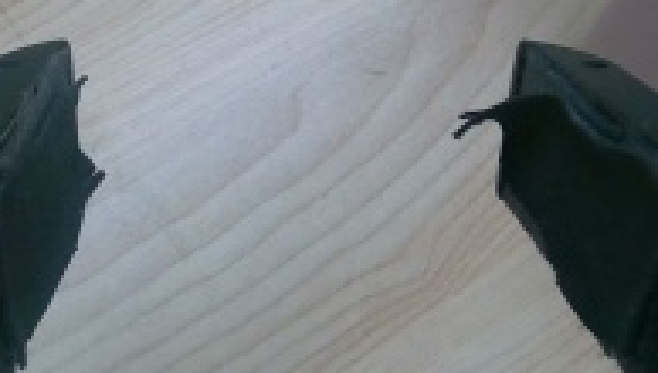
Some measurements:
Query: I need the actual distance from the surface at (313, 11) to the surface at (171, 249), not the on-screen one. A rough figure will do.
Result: 4 inches
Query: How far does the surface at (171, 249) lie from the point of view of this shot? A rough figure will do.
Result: 9 inches
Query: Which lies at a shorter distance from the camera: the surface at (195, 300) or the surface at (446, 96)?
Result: the surface at (195, 300)
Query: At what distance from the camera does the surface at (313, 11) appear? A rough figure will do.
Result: 11 inches
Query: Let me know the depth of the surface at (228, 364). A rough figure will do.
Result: 8 inches
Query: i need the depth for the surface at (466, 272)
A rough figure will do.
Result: 9 inches
